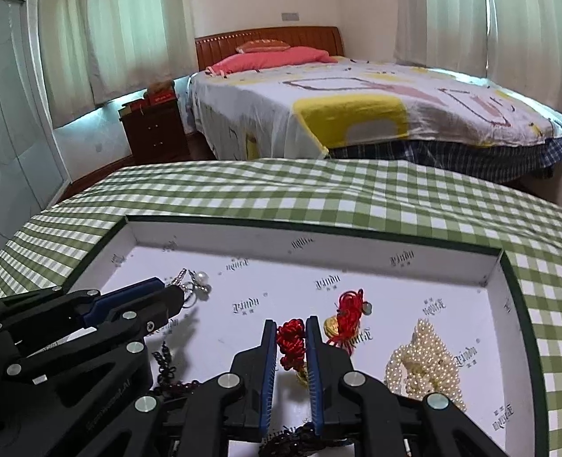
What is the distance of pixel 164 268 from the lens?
0.718 feet

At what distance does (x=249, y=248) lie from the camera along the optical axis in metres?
0.21

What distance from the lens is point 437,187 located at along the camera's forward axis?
1.045 feet

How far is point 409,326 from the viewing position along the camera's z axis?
0.488ft

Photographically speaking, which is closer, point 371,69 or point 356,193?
point 356,193

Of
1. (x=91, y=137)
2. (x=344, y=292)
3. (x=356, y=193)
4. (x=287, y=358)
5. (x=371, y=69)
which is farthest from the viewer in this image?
(x=91, y=137)

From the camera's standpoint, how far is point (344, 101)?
1.345 feet

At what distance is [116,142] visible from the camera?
2.02 metres

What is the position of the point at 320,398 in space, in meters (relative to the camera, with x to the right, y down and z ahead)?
(0.011, 0.047, 0.065)

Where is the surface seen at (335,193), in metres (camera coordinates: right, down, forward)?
(0.053, -0.034, 0.262)

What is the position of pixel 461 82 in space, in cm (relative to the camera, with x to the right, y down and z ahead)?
(86.0, -75.0, 96.6)

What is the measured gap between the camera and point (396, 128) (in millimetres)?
439

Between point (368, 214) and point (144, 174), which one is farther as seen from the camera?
point (144, 174)

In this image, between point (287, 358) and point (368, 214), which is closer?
point (287, 358)

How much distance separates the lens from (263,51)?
176.7 centimetres

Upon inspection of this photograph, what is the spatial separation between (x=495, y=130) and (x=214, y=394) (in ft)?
2.80

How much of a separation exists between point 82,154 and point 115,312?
8.573 feet

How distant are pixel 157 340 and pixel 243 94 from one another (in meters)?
0.60

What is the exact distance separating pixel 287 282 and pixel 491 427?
6.66 inches

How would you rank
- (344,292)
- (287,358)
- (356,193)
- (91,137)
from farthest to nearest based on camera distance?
(91,137)
(356,193)
(344,292)
(287,358)

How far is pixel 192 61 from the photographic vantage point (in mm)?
1848

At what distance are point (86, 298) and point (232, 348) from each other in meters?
0.09

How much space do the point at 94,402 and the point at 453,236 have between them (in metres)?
0.26
